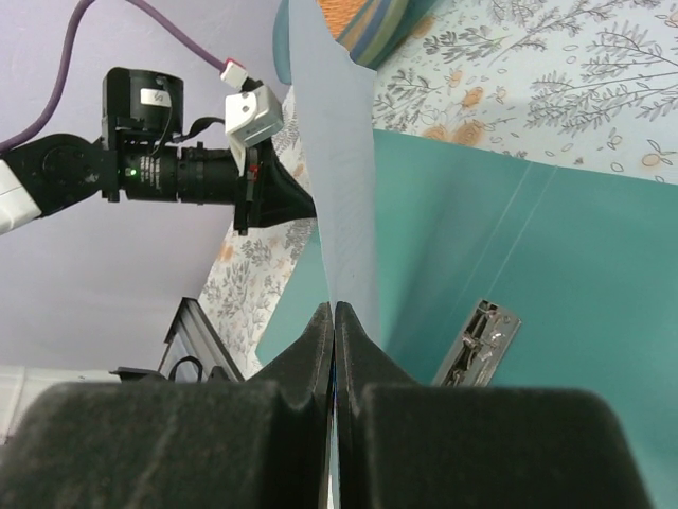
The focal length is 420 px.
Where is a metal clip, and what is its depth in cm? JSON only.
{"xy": [481, 344], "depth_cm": 28.8}
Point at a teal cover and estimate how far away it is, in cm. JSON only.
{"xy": [570, 248], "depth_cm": 26.6}
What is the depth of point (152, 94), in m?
0.380
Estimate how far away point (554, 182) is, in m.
0.288
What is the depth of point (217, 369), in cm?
58.8
